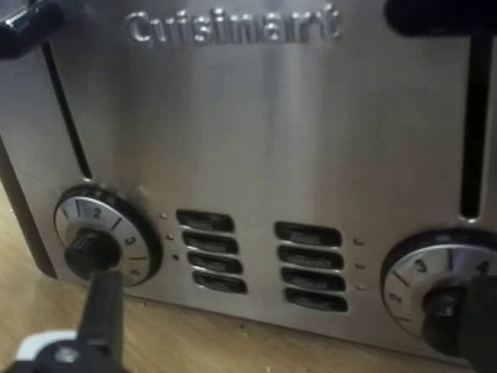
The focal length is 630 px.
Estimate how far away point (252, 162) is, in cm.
20.4
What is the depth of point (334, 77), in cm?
17.4
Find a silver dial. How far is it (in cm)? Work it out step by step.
Position in the image: (83, 211)
Edge pixels: (59, 202), (156, 264)
Size in the image = sqrt((156 - 59)^2 + (264 - 202)^2) = 115 px
Physical size ≈ 4.6 cm
Distance = focal length * physical size / size in the image = 630 * 4.6 / 115 = 25.2 cm
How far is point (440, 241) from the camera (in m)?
0.185
